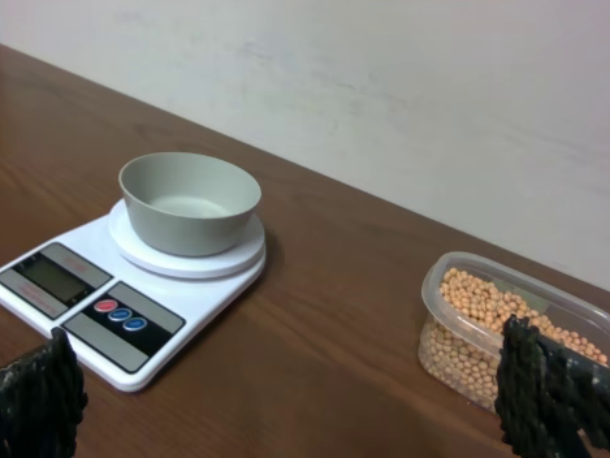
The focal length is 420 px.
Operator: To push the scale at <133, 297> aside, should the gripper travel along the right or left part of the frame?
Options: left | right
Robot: left
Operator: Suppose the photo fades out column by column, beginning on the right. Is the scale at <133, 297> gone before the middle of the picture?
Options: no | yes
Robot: no
